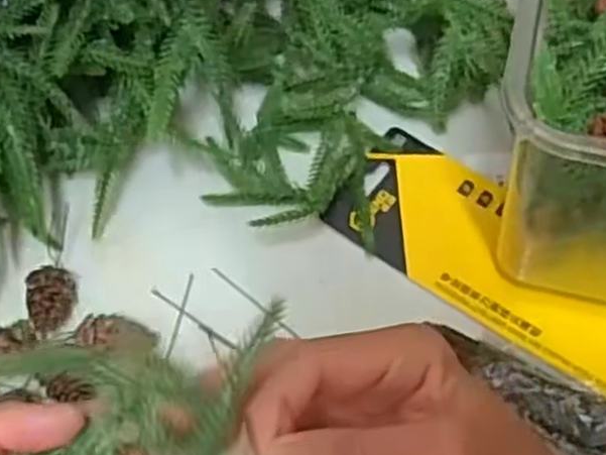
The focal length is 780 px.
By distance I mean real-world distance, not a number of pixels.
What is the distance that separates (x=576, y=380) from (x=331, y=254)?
0.135 meters

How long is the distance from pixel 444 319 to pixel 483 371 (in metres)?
0.033

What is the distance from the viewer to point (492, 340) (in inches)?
14.89

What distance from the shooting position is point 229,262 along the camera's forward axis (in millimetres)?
410

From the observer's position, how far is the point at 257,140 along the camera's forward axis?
0.437 metres

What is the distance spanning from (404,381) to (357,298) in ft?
0.441

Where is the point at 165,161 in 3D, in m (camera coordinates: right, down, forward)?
(-0.078, -0.037, 0.444)

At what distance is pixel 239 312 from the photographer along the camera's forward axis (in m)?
0.394

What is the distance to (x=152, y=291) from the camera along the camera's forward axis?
40.1 centimetres

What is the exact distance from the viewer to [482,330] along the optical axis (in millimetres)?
382

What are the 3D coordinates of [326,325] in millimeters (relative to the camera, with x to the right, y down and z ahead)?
(12, 49, 390)

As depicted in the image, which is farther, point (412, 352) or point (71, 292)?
point (71, 292)

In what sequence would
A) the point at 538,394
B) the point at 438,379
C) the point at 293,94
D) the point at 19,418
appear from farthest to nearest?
the point at 293,94, the point at 538,394, the point at 438,379, the point at 19,418

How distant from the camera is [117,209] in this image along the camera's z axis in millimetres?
429

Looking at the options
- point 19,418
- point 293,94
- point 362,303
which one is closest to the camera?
point 19,418

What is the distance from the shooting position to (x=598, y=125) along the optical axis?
32.1 cm

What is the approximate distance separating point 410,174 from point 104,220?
16.9 cm

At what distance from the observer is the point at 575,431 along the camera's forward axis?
1.152ft

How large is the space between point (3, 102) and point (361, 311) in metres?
0.204

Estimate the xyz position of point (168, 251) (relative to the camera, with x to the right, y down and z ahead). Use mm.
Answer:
(-71, 13, 415)

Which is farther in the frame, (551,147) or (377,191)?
(377,191)

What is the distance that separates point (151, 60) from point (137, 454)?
0.711ft

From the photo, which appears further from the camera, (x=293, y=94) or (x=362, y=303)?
(x=293, y=94)
